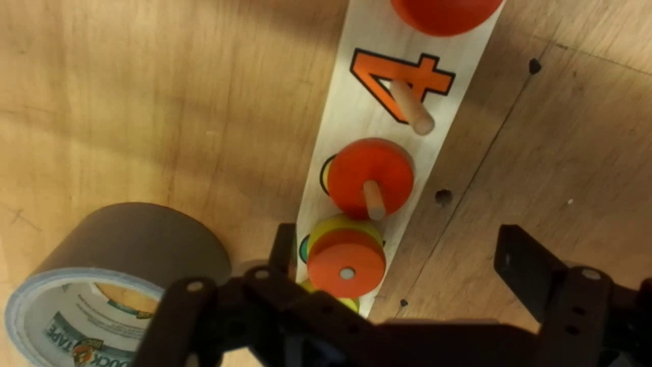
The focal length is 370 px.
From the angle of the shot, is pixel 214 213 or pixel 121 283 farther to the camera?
pixel 214 213

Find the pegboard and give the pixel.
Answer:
[351,123]

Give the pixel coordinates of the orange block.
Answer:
(343,252)

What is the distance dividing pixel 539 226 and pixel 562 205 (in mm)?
16

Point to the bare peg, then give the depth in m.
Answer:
(410, 106), 0.135 m

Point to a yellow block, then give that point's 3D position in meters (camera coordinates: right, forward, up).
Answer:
(333, 222), at (0.003, 0.179, -0.018)

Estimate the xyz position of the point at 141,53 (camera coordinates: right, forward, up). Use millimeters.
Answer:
(-76, 153, 54)

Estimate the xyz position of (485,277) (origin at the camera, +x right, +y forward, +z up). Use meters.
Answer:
(0.092, 0.218, -0.053)

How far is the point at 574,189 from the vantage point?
187 mm

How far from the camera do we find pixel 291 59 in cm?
15.4

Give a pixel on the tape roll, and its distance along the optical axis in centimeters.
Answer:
(137,239), 16.8 centimeters

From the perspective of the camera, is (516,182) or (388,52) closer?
(388,52)

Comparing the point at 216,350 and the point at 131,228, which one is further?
the point at 131,228

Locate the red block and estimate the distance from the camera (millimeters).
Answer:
[359,168], 163 millimeters

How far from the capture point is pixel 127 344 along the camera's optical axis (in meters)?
0.212

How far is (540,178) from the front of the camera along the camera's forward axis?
18.4 cm

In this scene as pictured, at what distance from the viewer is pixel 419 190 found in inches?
7.34

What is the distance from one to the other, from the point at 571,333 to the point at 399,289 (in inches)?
5.60

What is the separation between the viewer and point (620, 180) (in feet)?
0.605

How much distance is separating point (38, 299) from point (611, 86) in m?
0.272

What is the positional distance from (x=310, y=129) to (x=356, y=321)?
102 millimetres

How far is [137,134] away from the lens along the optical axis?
0.171 m

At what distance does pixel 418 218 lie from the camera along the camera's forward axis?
0.643 feet
